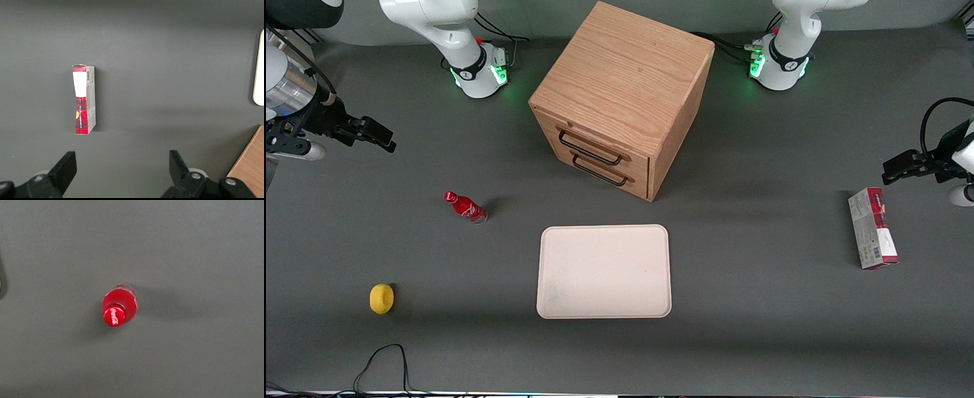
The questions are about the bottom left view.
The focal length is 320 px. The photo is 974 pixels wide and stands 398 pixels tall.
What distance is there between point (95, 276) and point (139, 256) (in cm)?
8.6

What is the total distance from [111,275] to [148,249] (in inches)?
3.18

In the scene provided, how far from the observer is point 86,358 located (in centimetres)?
59.9

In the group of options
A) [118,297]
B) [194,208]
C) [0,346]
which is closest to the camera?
[118,297]

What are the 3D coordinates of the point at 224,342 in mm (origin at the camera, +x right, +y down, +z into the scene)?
(172, 81, 587)

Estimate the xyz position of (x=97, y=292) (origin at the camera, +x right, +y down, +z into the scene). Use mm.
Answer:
(-62, -11, 583)

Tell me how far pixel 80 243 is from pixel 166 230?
154mm

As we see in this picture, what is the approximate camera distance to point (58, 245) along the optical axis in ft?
1.89

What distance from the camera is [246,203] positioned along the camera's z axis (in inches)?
21.83

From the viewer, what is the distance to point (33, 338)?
59.8 centimetres

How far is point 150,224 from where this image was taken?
56.5 cm

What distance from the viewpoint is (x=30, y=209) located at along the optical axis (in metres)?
0.57

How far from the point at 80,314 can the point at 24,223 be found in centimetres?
18.8

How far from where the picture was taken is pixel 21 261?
58.0 cm

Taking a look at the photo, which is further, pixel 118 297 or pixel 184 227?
pixel 184 227

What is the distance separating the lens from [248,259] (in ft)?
1.86

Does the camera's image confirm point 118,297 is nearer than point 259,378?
Yes

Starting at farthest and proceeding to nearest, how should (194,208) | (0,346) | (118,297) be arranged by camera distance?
(0,346), (194,208), (118,297)

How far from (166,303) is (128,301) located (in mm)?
140

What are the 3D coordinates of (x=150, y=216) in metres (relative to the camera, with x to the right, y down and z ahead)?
(0.033, -0.145, 0.563)

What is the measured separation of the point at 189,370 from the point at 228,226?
0.27 m

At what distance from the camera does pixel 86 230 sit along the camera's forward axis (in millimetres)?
570

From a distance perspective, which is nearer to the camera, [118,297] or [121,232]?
[118,297]
